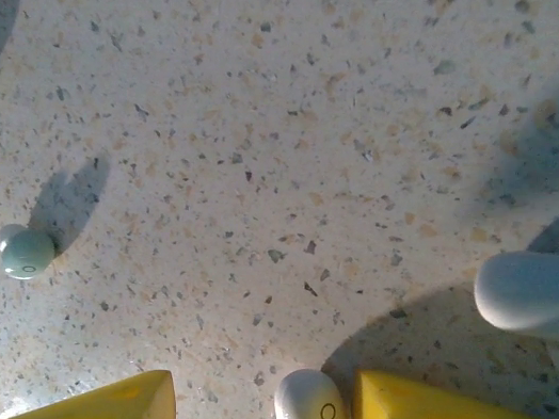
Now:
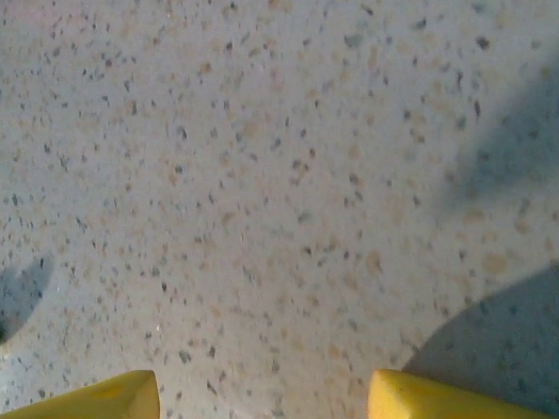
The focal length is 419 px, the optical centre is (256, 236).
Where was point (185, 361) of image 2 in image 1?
[276, 261]
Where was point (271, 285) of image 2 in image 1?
[393, 160]
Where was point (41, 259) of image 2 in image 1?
[94, 159]
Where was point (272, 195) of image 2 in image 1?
[397, 44]
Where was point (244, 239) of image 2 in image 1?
[356, 106]
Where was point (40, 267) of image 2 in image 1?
[94, 167]
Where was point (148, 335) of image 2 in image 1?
[229, 234]
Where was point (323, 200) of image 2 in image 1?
[473, 42]
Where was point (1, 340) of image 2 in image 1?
[56, 252]
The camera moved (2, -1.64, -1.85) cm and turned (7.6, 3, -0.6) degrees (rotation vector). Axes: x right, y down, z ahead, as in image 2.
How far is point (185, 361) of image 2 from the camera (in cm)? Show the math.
Same point in image 1: (276, 261)
Lens distortion: small
Corrected for the turn = (276, 261) rotated by (-7.6, -3, 0.6) degrees = (254, 318)
Disparity in x = 254 - 185 = 69 px
Pixels from centre = 254 - 256 = -2 px
Depth = (focal length · move right - pixels from centre · move ahead) / disparity = (419 · 2 - (-2) · (-1.85)) / 69 = (838 - 3.7) / 69 = 834.3 / 69 = 12.1 cm
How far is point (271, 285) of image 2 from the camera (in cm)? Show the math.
Same point in image 1: (393, 160)
Lens distortion: small
Corrected for the turn = (393, 160) rotated by (-7.6, -3, 0.6) degrees = (368, 218)
Disparity in x = 368 - 271 = 97 px
Pixels from centre = 368 - 256 = 112 px
Depth = (focal length · move right - pixels from centre · move ahead) / disparity = (419 · 2 - 112 · (-1.85)) / 97 = (838 - (-207.2)) / 97 = 1045.2 / 97 = 10.8 cm
